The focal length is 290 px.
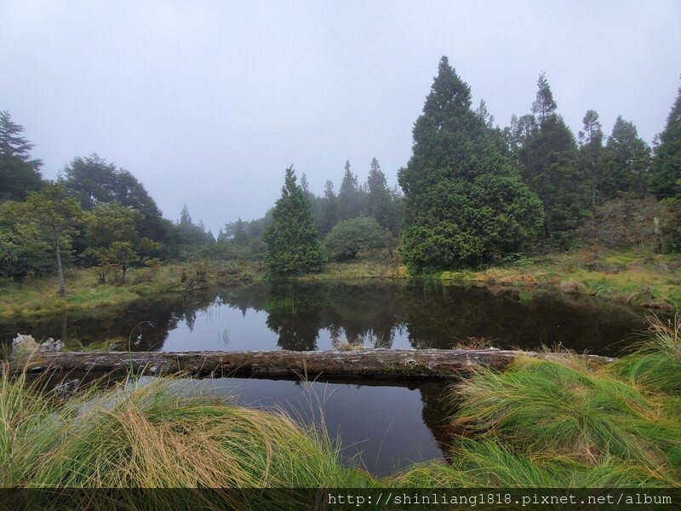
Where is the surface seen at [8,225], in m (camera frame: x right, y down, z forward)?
(-16.58, -1.51, 14.66)

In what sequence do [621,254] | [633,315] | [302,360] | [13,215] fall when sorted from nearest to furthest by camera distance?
[302,360]
[633,315]
[13,215]
[621,254]

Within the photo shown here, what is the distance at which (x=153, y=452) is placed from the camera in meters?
1.60

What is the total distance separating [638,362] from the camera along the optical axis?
10.3 feet

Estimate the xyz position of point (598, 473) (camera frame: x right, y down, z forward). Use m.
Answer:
(1.47, 1.24, 1.68)

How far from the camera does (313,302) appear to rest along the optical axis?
12.1m

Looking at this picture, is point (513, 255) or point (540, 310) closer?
point (540, 310)

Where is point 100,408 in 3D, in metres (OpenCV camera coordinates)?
(-1.54, 0.98, 1.88)

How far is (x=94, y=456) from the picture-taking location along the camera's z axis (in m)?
1.61

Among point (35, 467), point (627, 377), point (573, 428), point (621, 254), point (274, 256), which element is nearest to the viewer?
point (35, 467)

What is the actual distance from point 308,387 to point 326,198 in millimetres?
42840

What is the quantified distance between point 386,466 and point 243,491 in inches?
56.1

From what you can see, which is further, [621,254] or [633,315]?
[621,254]

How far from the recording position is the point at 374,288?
16.1 metres

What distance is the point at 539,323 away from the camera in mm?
6977

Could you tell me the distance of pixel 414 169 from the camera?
21.7 m

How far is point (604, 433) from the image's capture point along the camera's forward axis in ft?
6.97

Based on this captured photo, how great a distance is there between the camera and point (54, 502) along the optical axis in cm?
137

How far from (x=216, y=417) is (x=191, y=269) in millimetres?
22645

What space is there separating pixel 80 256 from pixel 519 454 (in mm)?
26914

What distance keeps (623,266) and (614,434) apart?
15.7 m

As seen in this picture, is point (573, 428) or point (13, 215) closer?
point (573, 428)

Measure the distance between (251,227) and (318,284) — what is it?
41.4m
